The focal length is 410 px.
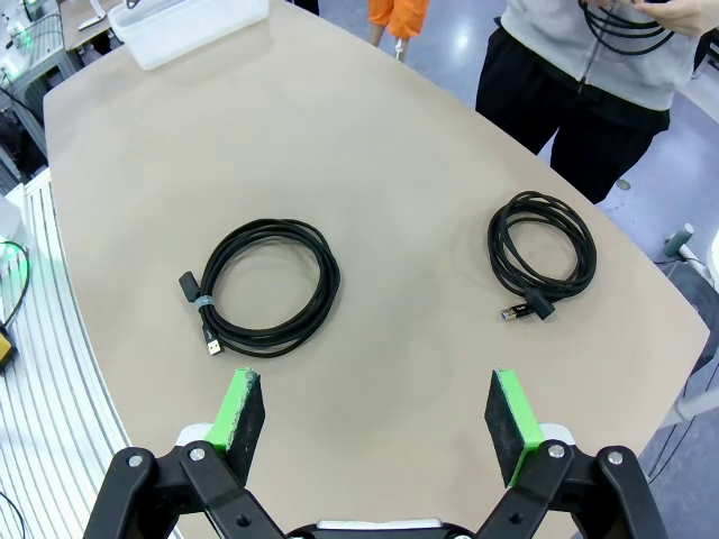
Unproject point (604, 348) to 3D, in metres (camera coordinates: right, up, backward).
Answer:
(0.258, -0.073, -0.376)

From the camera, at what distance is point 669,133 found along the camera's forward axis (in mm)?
1860

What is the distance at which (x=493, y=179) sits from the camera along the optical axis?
1.593 ft

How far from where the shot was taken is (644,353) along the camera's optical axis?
14.55 inches

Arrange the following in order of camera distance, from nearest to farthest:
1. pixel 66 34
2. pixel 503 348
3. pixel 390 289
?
pixel 503 348, pixel 390 289, pixel 66 34

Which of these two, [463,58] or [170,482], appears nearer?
[170,482]

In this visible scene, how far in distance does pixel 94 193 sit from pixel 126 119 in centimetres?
17.0

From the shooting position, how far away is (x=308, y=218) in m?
0.462

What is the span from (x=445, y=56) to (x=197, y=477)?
2.531 m

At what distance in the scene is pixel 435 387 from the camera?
366mm

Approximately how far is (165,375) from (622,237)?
1.824ft

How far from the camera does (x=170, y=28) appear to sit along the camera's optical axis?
0.596 metres

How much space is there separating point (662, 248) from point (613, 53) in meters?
1.385

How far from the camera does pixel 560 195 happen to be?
472 mm

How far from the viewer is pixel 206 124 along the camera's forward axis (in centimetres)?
55.6

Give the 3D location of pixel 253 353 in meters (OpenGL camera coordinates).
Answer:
(-0.105, -0.071, -0.379)

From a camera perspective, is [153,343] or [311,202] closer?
[153,343]

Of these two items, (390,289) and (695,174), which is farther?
(695,174)

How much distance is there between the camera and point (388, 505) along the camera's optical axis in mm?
315

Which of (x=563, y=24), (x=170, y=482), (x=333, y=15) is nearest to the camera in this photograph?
(x=170, y=482)

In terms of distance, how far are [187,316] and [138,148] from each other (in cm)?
31.8

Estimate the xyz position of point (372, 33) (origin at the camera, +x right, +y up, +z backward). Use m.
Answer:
(0.051, 1.246, -1.800)

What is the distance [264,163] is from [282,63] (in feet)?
0.822
